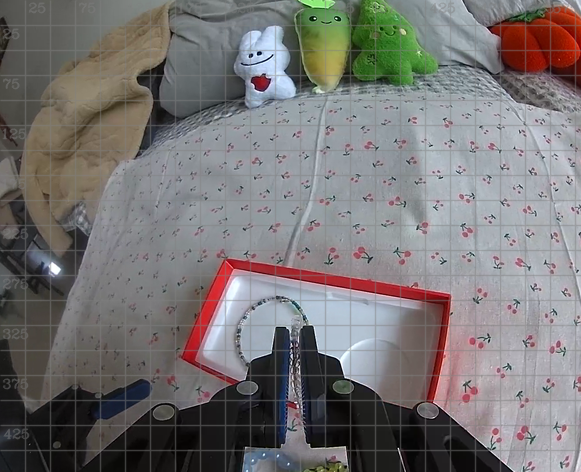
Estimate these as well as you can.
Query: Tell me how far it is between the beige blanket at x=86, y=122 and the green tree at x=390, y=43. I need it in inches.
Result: 34.2 in
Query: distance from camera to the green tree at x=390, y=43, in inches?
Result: 14.6 in
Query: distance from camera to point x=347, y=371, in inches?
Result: 6.3 in
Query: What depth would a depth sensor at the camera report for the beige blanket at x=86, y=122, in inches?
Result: 25.1 in
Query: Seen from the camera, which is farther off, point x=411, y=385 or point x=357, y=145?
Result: point x=357, y=145
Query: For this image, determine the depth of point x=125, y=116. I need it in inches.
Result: 25.3 in
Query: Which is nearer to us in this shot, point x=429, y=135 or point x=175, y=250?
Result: point x=429, y=135
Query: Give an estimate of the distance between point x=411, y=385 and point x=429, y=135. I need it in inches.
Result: 10.6 in
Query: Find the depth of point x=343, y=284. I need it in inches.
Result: 7.2 in
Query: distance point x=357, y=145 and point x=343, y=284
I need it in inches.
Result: 7.9 in
